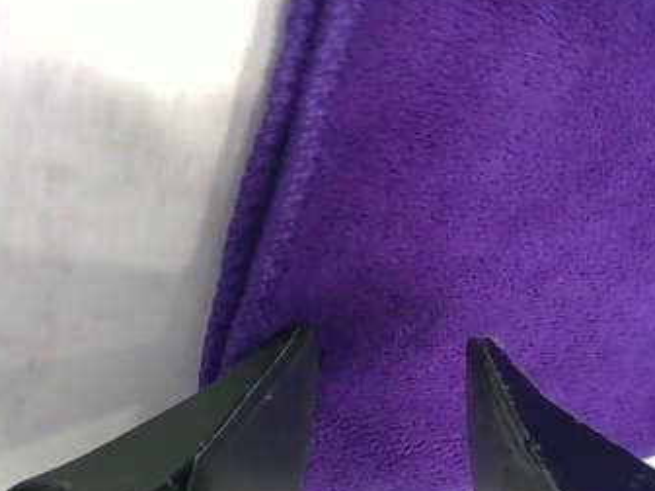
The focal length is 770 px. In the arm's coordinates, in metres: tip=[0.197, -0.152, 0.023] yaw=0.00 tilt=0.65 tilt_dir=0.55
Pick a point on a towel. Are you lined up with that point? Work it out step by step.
Towel: at (650, 100)
Where the gripper would land if it went straight down: (373, 337)
Error right in the image: about 0.069 m
Error up in the image: about 0.036 m
Image right, in the arm's axes = (cos(yaw), sin(yaw)) = (cos(0.00), sin(0.00)) = (1.000, 0.000)
Image up, in the arm's axes = (-sin(yaw), cos(yaw)) = (0.000, 1.000)
Move = error right * image right + error up * image up = 0.069 * (1.000, 0.000) + 0.036 * (0.000, 1.000) = (0.069, 0.036) m
Target = tip + move = (0.197, -0.152) + (0.069, 0.036) = (0.266, -0.116) m
Length of the move = sqrt(0.069^2 + 0.036^2) = 0.078 m
Lined up (within 0.02 m)? 0.078 >= 0.02, so no
